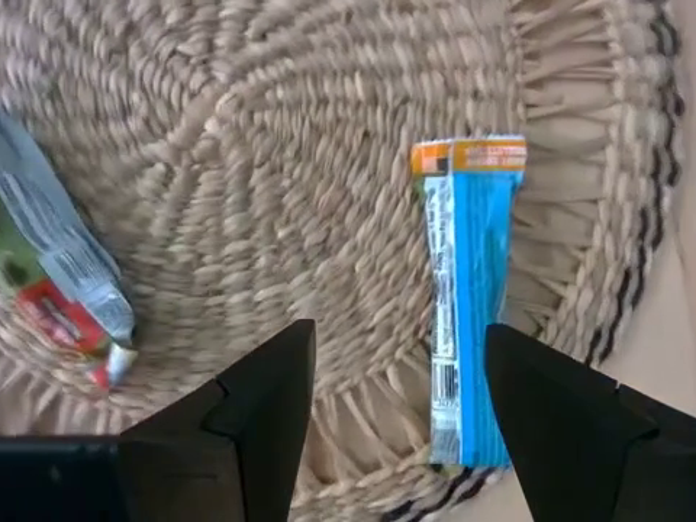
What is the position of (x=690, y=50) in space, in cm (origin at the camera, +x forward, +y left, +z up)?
(18.8, -14.2, 8.8)

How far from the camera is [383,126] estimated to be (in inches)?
7.27

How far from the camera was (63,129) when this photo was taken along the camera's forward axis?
18.9 centimetres

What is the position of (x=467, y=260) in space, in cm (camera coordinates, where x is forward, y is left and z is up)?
(16.9, -4.3, 0.0)

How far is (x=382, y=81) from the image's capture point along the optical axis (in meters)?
0.184

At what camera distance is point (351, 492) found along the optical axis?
186mm

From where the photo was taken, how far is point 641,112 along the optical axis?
0.602 ft

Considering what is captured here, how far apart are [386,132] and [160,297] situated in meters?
0.110

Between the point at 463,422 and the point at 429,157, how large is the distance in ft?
0.326

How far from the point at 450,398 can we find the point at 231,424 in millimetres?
124

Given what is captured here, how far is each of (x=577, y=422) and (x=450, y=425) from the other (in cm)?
10.9

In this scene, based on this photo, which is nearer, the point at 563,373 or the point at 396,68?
the point at 563,373

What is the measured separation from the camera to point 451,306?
0.171 metres

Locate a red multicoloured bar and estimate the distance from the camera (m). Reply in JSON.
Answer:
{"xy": [31, 248], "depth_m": 0.167}

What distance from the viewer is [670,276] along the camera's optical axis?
0.608ft

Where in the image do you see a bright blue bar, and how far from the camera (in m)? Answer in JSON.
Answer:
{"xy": [470, 290], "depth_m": 0.168}

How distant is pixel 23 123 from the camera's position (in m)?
0.188

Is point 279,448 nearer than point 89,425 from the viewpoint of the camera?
Yes
